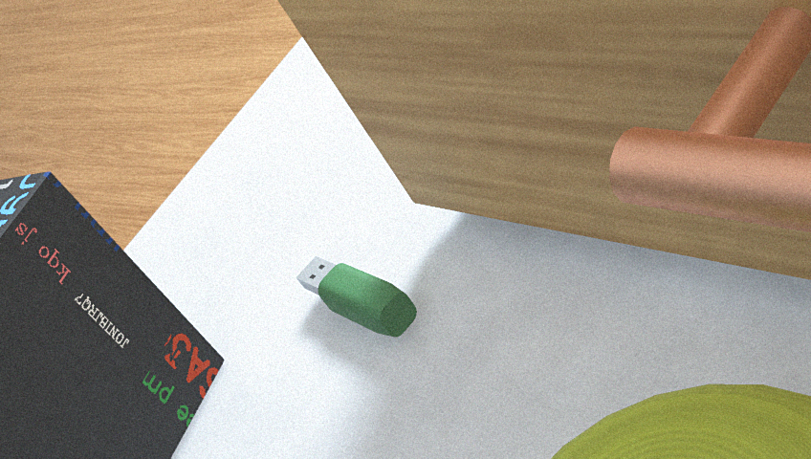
real distance the spot at 768,319 to the plug near 360,296:
10 centimetres
farthest of the spot at 654,387 and the plug near 360,296:
The plug near 360,296
depth at the spot at 332,217:
31 centimetres
the spot at 692,85 distance to camera:
18 centimetres
camera range to the spot at 751,227:
20 centimetres
the spot at 32,348 depth (from camera):
24 centimetres
sensor-to-spot at 768,319 distance:
21 centimetres
